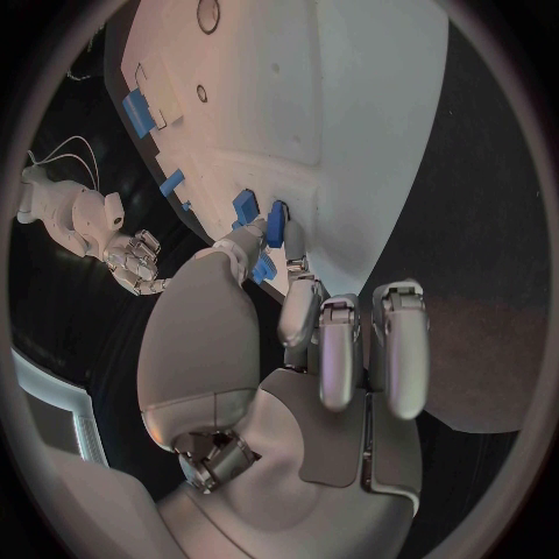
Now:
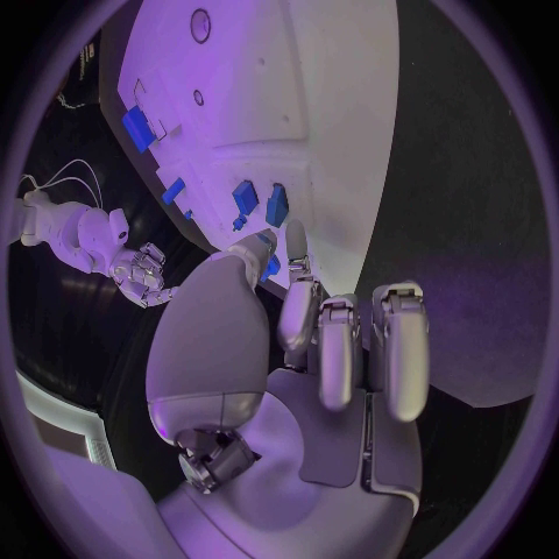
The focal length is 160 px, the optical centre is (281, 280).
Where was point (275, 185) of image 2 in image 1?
[278, 202]
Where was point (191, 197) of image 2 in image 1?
[190, 190]
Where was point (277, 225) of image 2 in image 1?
[279, 244]
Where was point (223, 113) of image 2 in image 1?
[227, 116]
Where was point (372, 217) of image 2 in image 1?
[375, 253]
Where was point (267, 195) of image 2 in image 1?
[269, 209]
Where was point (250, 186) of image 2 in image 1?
[252, 197]
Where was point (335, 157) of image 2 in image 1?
[346, 189]
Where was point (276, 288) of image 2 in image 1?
[273, 291]
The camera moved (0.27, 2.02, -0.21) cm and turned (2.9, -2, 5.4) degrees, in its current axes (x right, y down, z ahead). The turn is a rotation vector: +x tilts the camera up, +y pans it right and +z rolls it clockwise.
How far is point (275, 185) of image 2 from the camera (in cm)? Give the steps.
Same point in image 1: (278, 202)
Lens distortion: too large to triangulate
Depth ≈ 12.1 cm
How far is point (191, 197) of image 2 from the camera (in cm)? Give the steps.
Same point in image 1: (190, 190)
Lens distortion: too large to triangulate
Depth ≈ 22.3 cm
